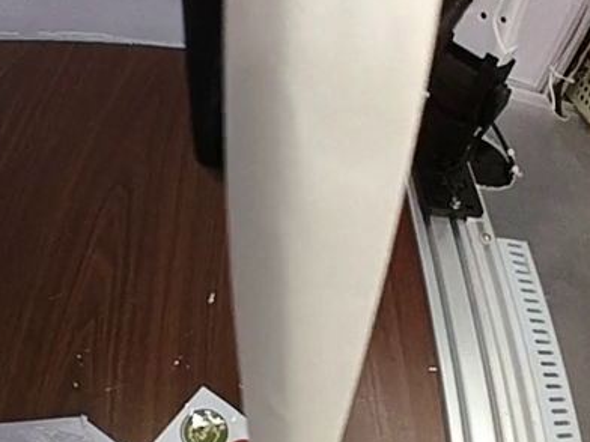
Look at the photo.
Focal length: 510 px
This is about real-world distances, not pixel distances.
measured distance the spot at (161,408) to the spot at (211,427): 0.04 metres
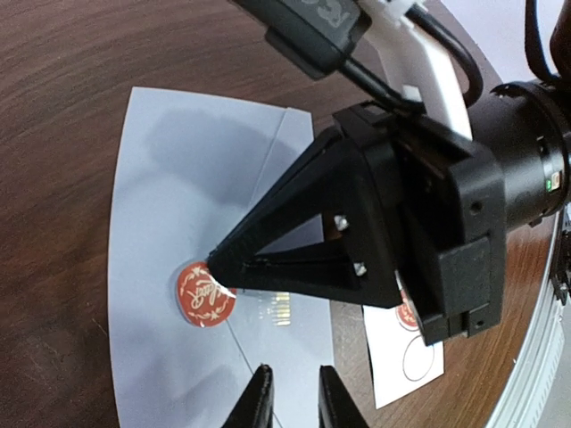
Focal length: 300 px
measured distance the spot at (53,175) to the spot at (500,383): 0.37 metres
